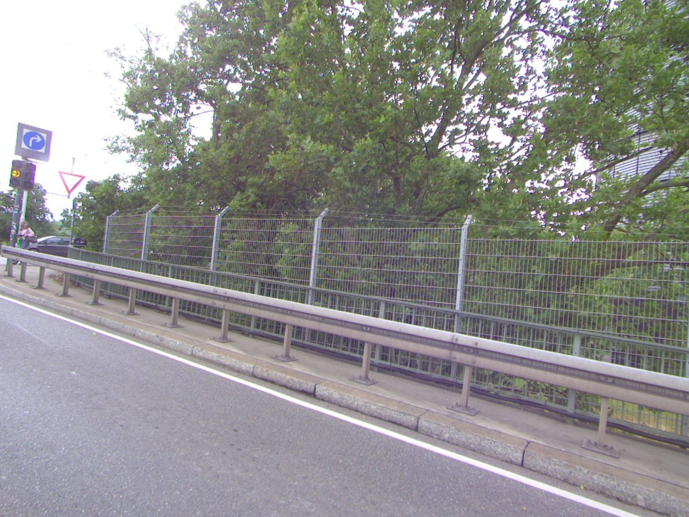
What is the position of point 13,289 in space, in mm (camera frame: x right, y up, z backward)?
(-7507, -694, -10012)

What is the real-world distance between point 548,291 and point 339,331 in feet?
10.0

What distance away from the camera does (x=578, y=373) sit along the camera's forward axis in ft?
13.1

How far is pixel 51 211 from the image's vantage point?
1822 inches

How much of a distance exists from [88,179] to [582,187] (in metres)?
17.6

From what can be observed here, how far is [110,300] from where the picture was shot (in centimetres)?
1025

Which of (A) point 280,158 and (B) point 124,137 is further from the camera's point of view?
(B) point 124,137

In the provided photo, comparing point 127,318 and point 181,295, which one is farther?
point 127,318

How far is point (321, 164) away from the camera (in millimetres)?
7904

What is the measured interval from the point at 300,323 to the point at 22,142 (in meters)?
13.5

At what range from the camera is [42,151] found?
14503mm

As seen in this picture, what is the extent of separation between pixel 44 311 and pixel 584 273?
31.1 ft

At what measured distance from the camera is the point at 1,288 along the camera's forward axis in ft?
33.9

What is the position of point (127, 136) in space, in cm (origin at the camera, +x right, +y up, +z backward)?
(-1011, 547, -2055)

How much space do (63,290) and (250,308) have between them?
23.7 feet

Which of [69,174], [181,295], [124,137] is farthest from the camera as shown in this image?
[124,137]

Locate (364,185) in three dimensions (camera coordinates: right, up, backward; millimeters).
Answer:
(404, 1355, -8316)

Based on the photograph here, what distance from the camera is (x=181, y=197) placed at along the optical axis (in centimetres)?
1336

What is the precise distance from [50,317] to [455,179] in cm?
755

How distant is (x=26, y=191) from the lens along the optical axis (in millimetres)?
42049

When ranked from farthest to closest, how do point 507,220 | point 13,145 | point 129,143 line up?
point 129,143
point 13,145
point 507,220

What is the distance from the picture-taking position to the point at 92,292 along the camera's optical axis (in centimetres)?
1131

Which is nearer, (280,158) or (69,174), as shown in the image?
(280,158)
